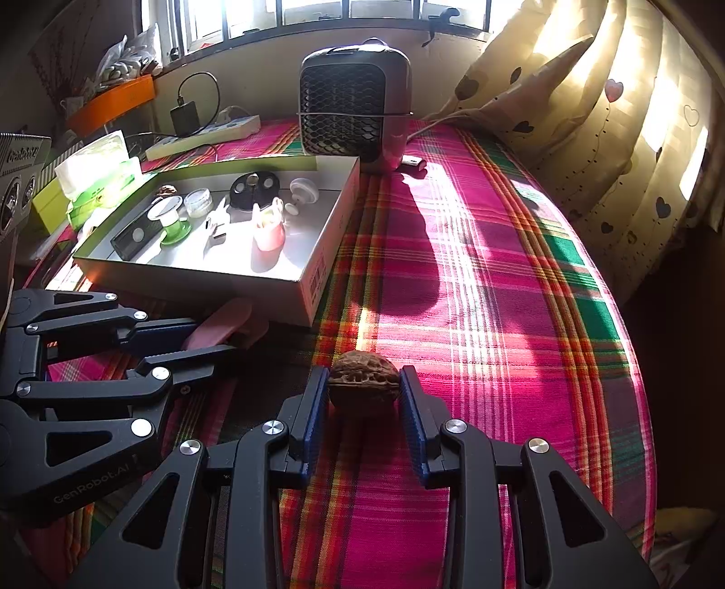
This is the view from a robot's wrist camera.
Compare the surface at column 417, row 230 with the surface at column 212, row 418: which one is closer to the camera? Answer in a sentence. Pretty sure it's the surface at column 212, row 418.
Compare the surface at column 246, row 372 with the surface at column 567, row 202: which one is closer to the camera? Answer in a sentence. Pretty sure it's the surface at column 246, row 372.
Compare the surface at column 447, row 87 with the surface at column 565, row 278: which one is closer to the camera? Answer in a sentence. Pretty sure it's the surface at column 565, row 278.
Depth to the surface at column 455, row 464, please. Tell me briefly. Roughly 6.6 cm from the viewpoint.
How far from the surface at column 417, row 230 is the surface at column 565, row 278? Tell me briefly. Straight line: 12.3 cm.
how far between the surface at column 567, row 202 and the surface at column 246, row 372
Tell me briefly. About 63.8 cm, straight-line.
